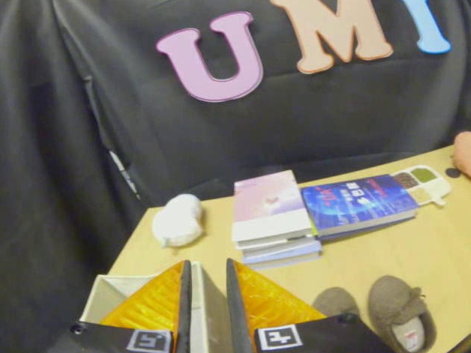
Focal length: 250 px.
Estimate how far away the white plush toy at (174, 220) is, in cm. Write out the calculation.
True size ≈ 12.1 cm
Edge pixels: (153, 221), (200, 220)
Size in pixels = sqrt((200 - 153)^2 + (221 - 220)^2) = 47 px
Distance = focal length * true size / size in pixels = 250 * 12.1 / 47 = 64.4 cm
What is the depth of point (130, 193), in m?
0.957
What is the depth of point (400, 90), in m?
0.596
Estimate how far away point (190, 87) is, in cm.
76.7
